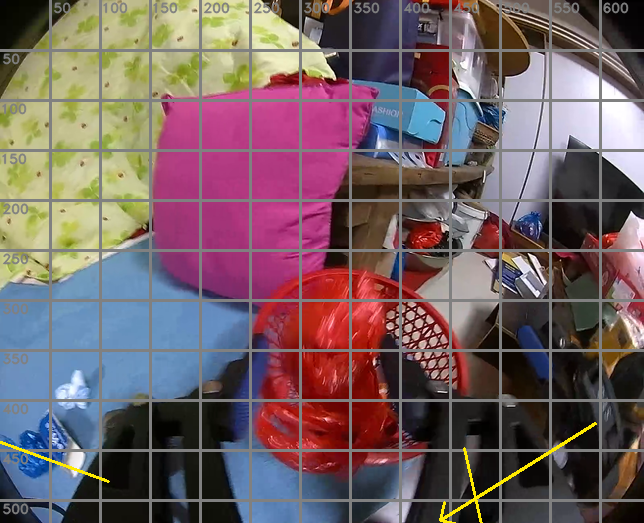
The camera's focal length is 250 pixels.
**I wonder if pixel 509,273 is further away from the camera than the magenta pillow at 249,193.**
Yes.

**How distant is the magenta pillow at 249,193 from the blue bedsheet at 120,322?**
34.2 centimetres.

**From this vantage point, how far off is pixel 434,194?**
101.2 centimetres.

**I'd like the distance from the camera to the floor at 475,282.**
133.5 centimetres.

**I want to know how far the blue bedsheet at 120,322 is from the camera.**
34.1 centimetres.

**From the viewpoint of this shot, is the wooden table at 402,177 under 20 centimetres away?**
No.

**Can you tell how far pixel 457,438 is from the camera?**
4.7 centimetres.

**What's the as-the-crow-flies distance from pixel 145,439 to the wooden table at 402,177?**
57.0 centimetres.

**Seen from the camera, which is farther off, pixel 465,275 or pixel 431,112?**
Pixel 465,275.

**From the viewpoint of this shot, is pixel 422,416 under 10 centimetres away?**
Yes.

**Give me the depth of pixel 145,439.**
4.4 centimetres.

